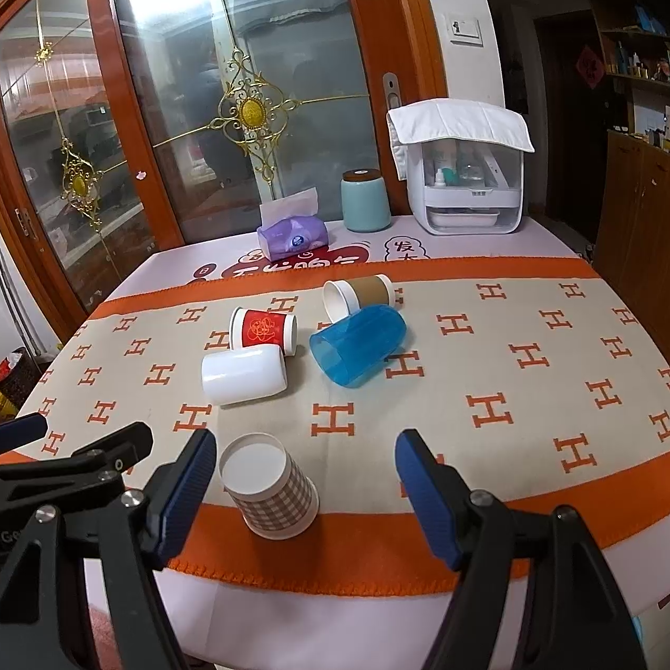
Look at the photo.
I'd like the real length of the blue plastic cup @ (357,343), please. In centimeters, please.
11.4

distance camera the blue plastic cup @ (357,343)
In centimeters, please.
34.5

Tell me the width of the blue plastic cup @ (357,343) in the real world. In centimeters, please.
6.5

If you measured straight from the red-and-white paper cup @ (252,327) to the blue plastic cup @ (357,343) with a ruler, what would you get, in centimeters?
13.3

